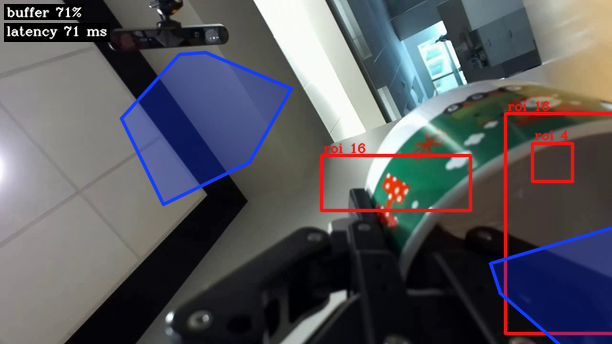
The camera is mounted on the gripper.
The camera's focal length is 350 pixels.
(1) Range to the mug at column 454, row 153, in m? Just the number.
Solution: 0.113
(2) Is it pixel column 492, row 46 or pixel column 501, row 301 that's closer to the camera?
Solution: pixel column 501, row 301
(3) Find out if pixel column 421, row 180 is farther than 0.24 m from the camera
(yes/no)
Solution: no
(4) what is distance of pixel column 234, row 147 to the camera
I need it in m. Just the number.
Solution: 2.401
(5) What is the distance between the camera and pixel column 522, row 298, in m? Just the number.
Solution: 0.106
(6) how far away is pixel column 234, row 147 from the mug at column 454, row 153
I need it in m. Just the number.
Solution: 2.362
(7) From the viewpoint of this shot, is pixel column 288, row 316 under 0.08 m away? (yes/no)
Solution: no
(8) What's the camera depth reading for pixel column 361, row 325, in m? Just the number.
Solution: 0.083
